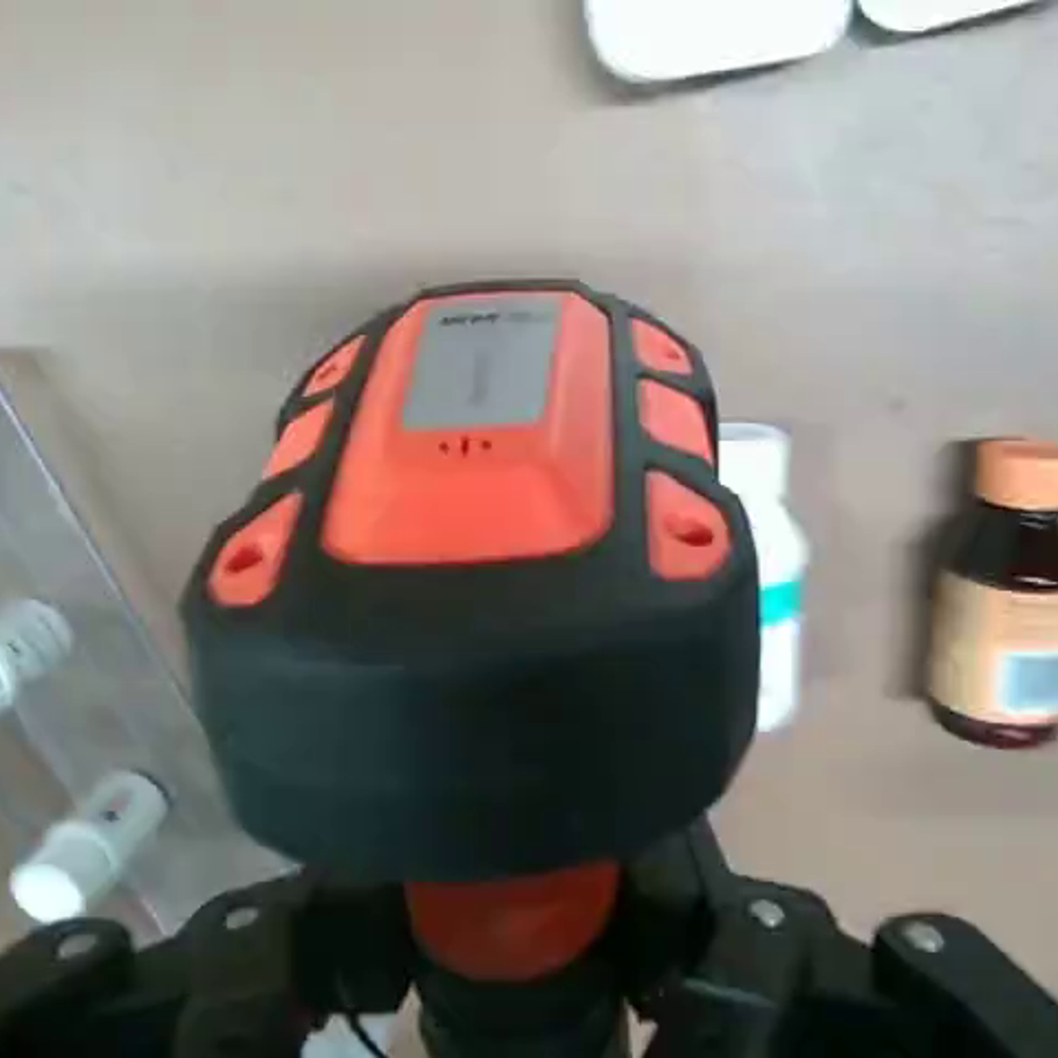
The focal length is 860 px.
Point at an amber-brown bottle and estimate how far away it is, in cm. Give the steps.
Position in the image: (1003, 598)
Edges: (994, 745), (1020, 440)
Apparent size = √((1020 − 994)² + (745 − 440)²) = 306 px
Real size ≈ 10.1 cm
Depth = focal length × real size / apparent size = 860 × 10.1 / 306 = 28.4 cm
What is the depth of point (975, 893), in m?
0.36
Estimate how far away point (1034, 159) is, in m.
0.26
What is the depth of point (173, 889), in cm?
38.5
